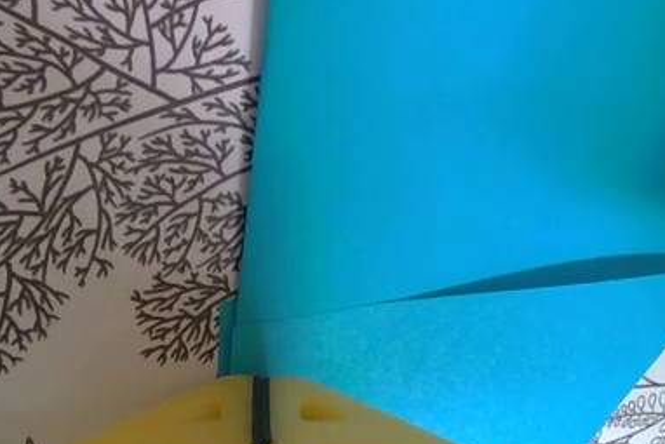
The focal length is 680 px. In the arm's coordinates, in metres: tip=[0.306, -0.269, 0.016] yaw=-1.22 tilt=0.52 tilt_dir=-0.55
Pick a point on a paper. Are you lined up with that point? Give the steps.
Paper: at (503, 37)
Where the gripper would land: (254, 402)
Offset right in the picture ≈ 0.041 m
Offset up in the picture ≈ 0.051 m
Picture right, in the arm's axes = (cos(yaw), sin(yaw)) = (cos(-1.22), sin(-1.22)) = (0.344, -0.939)
Picture up, in the arm's axes = (-sin(yaw), cos(yaw)) = (0.939, 0.344)
Move = offset right × picture right + offset up × picture up = 0.041 × (0.344, -0.939) + 0.051 × (0.939, 0.344) = (0.062, -0.021) m
New position = tip + move = (0.306, -0.269) + (0.062, -0.021) = (0.368, -0.290) m
Distance to move = √(0.062² + (-0.021)²) = 0.065 m
Lined up (within 0.02 m)? 0.065 ≥ 0.02, so no
